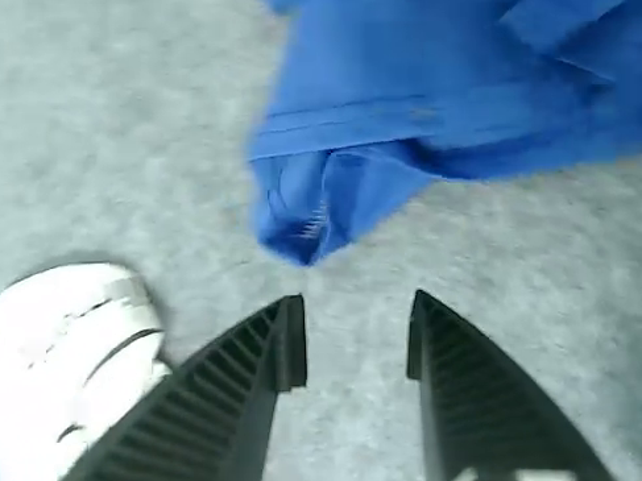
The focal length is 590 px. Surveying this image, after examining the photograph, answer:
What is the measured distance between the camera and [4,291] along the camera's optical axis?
1.150ft

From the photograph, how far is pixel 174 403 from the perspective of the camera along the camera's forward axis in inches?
3.90

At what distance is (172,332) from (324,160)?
0.13 m

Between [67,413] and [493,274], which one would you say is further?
[67,413]

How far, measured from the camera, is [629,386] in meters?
0.24

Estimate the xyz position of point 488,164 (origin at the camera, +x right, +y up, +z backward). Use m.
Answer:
(0.070, 0.032, -0.247)

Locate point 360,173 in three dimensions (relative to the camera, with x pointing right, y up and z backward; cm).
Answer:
(1.8, 3.0, -26.8)

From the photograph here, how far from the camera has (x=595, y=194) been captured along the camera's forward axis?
239 millimetres

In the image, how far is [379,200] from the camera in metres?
0.27

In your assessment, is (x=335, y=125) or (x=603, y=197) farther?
(x=335, y=125)

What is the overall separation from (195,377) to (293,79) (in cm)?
20.0

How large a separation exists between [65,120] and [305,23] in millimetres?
153

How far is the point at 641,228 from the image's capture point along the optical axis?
235 mm

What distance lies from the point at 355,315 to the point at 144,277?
0.12 m

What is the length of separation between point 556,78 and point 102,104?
23.2cm

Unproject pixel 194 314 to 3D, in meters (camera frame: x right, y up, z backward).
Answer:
(-0.066, -0.039, -0.317)

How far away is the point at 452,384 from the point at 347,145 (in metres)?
0.17

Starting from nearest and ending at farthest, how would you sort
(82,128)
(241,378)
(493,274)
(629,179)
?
1. (241,378)
2. (629,179)
3. (493,274)
4. (82,128)

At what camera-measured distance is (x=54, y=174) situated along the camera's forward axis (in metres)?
0.34

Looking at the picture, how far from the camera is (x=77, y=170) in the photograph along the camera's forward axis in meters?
0.34

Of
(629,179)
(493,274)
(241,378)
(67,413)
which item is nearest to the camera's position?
(241,378)

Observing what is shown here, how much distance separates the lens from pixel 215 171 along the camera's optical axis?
303 mm

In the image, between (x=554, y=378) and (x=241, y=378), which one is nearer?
(x=241, y=378)
